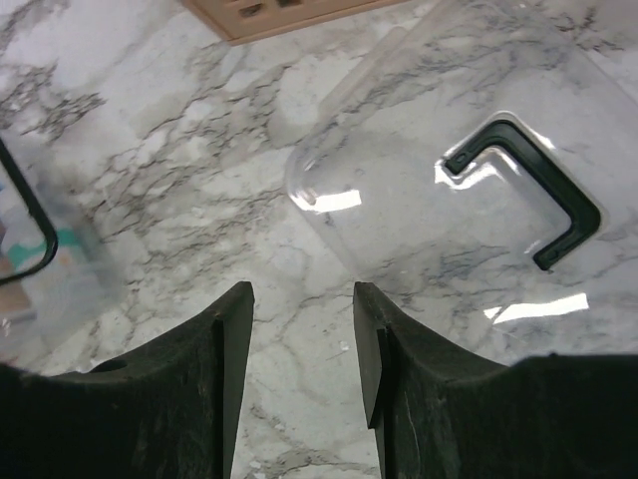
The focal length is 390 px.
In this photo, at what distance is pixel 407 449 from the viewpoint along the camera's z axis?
0.067 m

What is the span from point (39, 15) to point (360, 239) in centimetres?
31.3

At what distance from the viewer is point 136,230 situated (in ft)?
0.985

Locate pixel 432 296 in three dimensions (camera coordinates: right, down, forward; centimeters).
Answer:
(6.9, 3.5, 24.5)

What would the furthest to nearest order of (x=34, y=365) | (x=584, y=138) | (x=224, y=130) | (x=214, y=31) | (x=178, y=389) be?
(x=34, y=365) → (x=224, y=130) → (x=214, y=31) → (x=584, y=138) → (x=178, y=389)

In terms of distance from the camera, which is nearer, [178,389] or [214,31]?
[178,389]

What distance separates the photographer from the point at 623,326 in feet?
0.716

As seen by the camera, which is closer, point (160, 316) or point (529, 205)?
point (529, 205)

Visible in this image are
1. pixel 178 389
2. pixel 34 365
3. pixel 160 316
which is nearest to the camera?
pixel 178 389

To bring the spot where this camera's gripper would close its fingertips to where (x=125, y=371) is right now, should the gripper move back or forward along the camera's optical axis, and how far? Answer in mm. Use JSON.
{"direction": "back", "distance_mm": 80}

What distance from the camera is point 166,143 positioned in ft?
0.943

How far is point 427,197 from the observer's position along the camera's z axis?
24.1cm

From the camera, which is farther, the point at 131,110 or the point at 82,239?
the point at 82,239

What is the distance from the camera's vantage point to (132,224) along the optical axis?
30.1cm

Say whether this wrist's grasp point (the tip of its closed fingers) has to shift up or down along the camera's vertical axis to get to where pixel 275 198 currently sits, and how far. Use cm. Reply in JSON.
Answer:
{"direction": "up", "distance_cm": 4.8}

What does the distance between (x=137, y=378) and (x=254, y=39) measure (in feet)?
0.835

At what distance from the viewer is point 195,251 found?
28.7 cm

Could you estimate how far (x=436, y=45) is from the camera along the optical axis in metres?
0.234

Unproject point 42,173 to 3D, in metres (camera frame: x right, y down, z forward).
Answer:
(-0.230, -0.056, 0.321)

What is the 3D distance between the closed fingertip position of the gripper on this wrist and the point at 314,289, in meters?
0.117

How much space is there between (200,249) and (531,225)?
0.719 ft

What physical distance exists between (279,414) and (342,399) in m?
0.049

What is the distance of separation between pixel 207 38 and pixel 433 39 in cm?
15.3

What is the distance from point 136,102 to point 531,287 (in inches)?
11.83

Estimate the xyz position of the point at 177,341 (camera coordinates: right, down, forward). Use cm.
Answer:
(-3.3, 2.3, 8.9)

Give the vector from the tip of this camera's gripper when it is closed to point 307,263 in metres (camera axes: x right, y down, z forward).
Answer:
(-0.002, -0.003, 0.116)

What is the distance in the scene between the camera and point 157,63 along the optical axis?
0.285 metres
